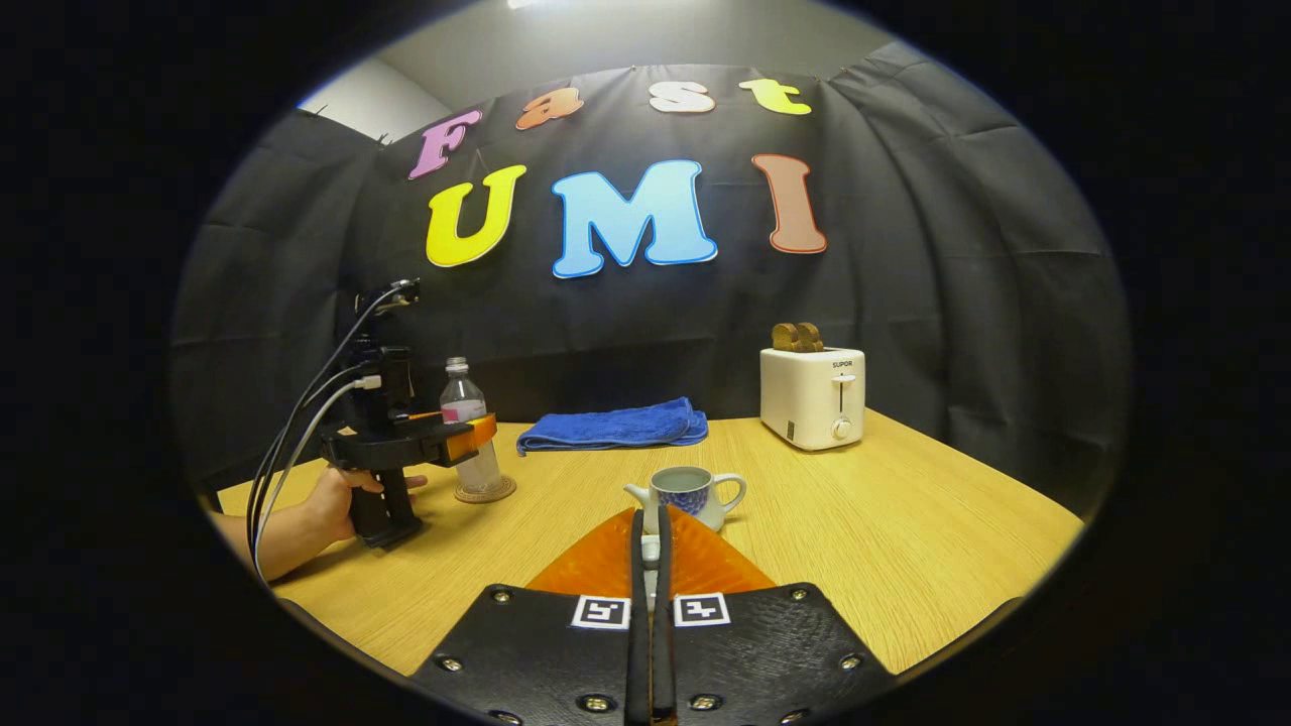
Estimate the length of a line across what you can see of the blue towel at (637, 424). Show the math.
Physical span ~ 33.9 cm
Opposite edges: (528, 431), (706, 420)
Span in the image = sqrt((706 - 528)**2 + (431 - 420)**2) = 178 px
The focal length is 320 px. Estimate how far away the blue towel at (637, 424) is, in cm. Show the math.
Distance from the camera = focal length * physical span / span in the image = 320 * 33.9 / 178 = 60.9 cm
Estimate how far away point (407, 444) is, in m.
0.215
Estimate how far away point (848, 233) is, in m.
0.605
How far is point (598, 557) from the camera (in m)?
0.095
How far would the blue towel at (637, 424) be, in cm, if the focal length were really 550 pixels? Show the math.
Distance from the camera = focal length * physical span / span in the image = 550 * 33.9 / 178 = 104.7 cm
